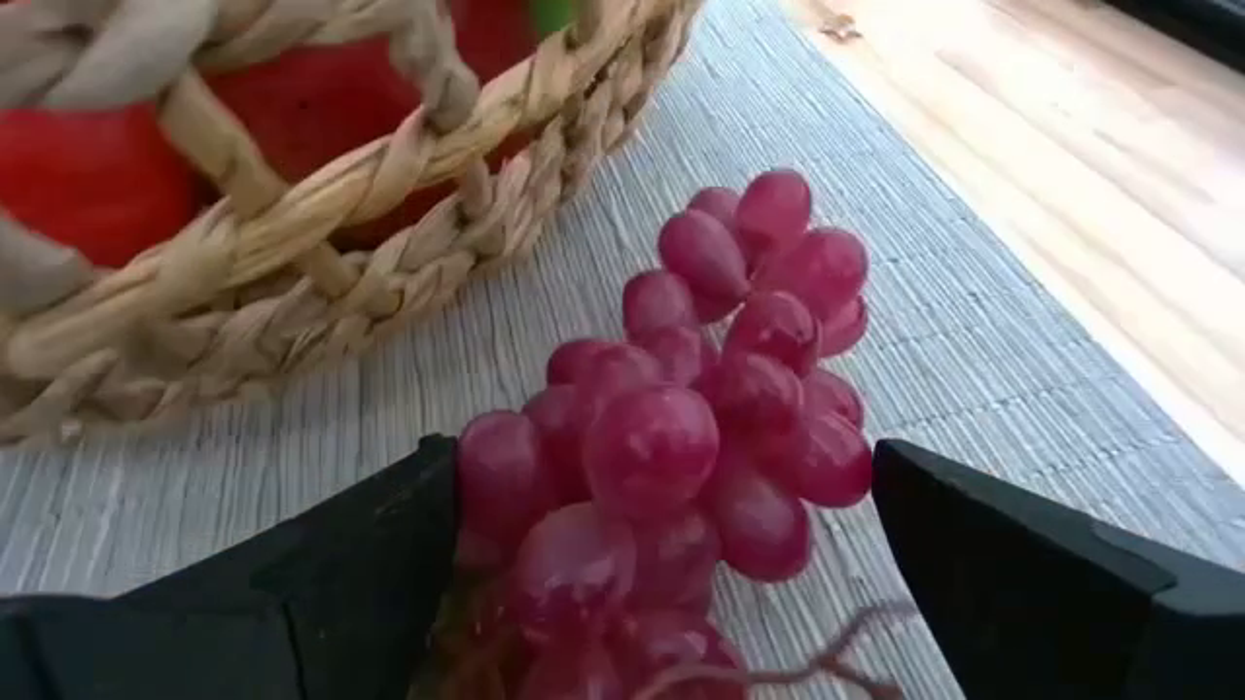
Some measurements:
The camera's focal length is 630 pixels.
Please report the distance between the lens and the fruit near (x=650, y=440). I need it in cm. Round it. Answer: 9 cm
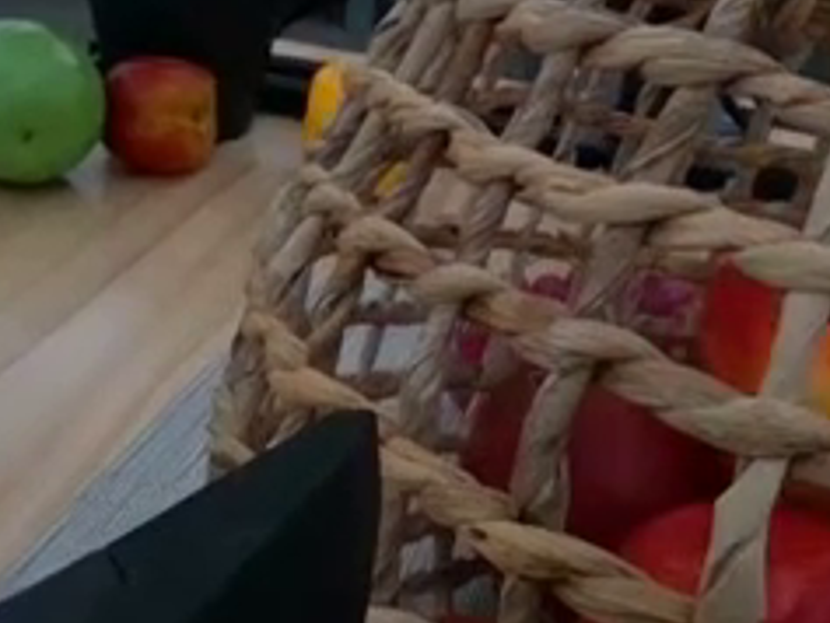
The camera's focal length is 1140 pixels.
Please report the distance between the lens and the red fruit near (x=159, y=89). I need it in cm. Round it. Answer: 61 cm
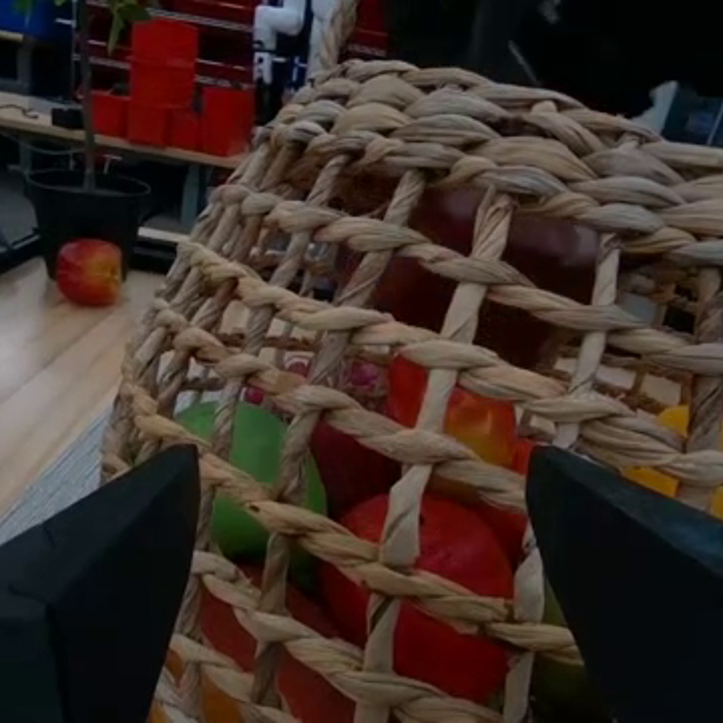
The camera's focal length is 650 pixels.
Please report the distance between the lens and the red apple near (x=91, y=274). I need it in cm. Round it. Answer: 62 cm
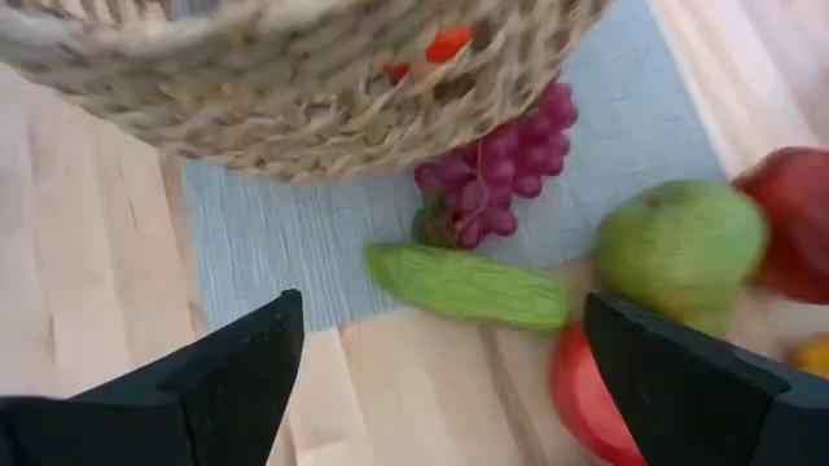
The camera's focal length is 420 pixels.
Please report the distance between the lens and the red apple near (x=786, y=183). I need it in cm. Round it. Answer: 22 cm
